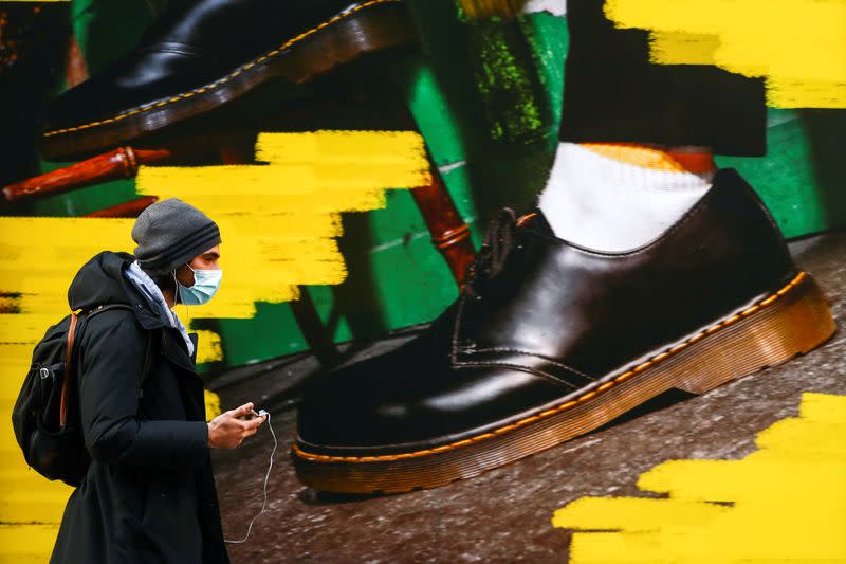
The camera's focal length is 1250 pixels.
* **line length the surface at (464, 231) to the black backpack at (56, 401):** 132 cm
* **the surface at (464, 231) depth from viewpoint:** 342 cm
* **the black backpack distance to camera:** 246 cm
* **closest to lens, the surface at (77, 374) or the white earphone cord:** the surface at (77, 374)
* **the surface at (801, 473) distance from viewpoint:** 310 cm
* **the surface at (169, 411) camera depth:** 251 cm
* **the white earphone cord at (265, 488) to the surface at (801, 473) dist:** 138 cm
